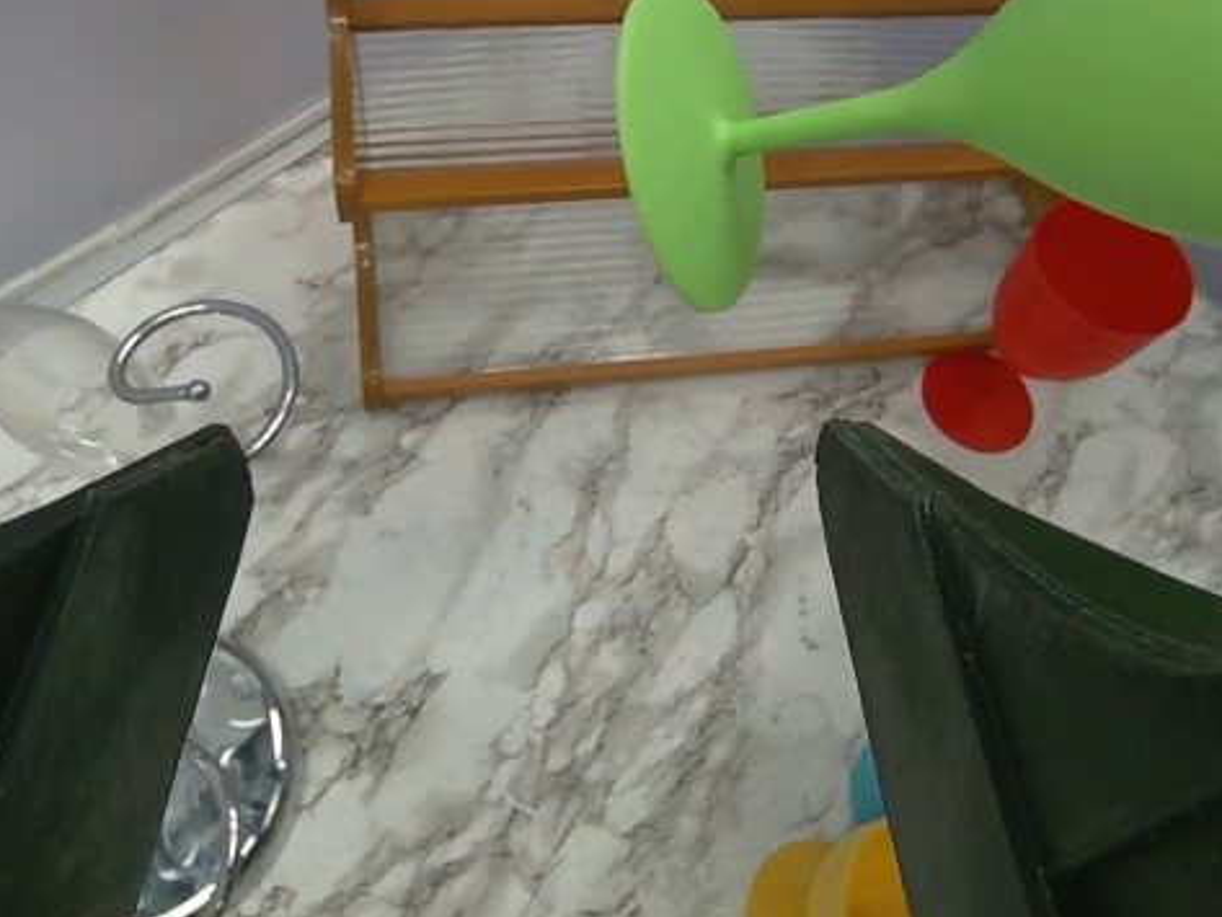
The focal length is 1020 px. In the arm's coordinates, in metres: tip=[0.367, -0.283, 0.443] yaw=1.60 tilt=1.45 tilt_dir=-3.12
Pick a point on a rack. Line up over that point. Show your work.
Rack: pixel (574, 169)
Going straight down, the gripper lands at: (479, 817)
Gap right in the picture ≈ 0.031 m
Gap up in the picture ≈ 0.280 m
Picture right, in the arm's axes = (cos(yaw), sin(yaw)) = (cos(1.60), sin(1.60)) = (-0.029, 1.000)
Picture up, in the arm's axes = (-sin(yaw), cos(yaw)) = (-1.000, -0.029)
Move = gap right × picture right + gap up × picture up = 0.031 × (-0.029, 1.000) + 0.280 × (-1.000, -0.029) = (-0.281, 0.023) m
New position = tip + move = (0.367, -0.283) + (-0.281, 0.023) = (0.086, -0.260) m
Distance to move = √((-0.281)² + 0.023²) = 0.282 m
Lined up to begin with (within 0.02 m)? 0.282 ≥ 0.02, so no
